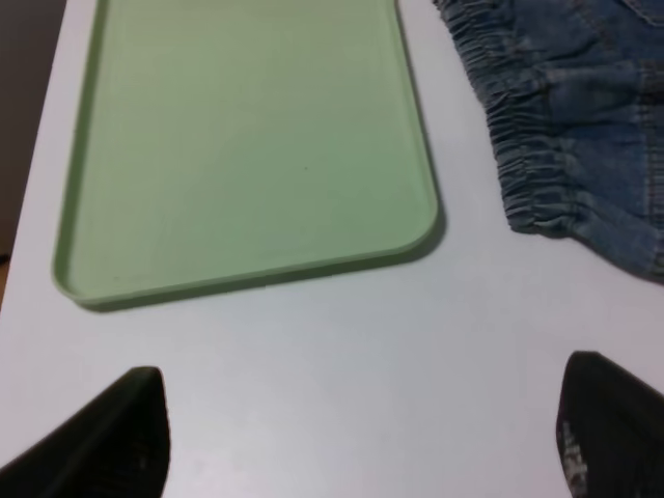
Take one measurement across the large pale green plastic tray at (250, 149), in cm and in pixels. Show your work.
True size ≈ 26.4 cm
Edges: (73, 154), (426, 154)
Size in the image = 426 - 73 = 353 px
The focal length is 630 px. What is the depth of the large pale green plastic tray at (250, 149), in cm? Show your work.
Depth = focal length · true size / size in the image = 630 · 26.4 / 353 = 47.1 cm
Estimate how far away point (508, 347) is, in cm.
36.3
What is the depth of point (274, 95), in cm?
48.8
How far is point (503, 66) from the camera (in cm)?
46.8
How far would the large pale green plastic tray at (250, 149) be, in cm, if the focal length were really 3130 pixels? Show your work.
Depth = focal length · true size / size in the image = 3130 · 26.4 / 353 = 234.1 cm
